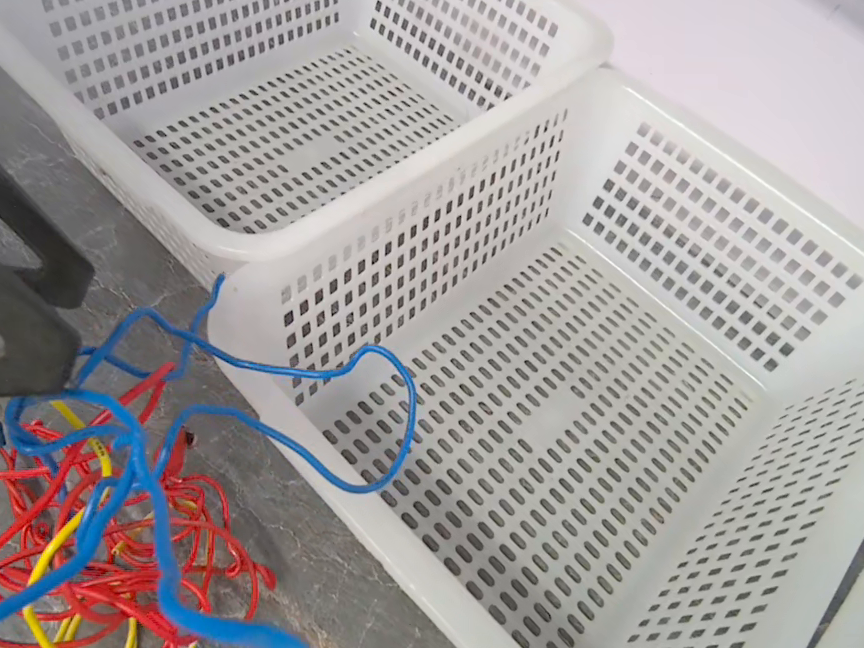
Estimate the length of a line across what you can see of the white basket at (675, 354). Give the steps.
Actual span ≈ 25.7 cm
Opposite edges: (381, 200), (831, 594)
Span in pixels = √((831 − 381)² + (594 − 200)²) = 598 px
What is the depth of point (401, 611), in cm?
34.3
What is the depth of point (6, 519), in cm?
33.4
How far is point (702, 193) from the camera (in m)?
0.439
